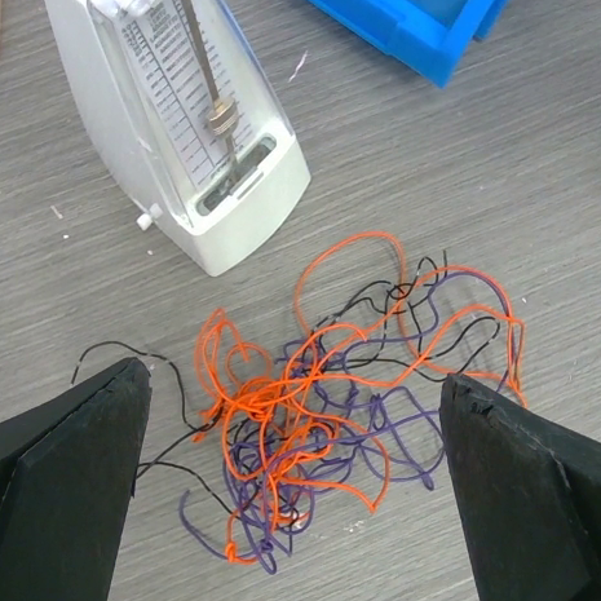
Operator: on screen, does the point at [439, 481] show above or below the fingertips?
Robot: below
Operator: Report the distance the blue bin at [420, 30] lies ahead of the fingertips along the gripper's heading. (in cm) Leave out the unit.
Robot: 24.8
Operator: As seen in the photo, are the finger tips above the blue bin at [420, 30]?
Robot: no
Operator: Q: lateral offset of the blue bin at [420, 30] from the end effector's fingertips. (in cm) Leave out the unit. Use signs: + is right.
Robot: +7.1
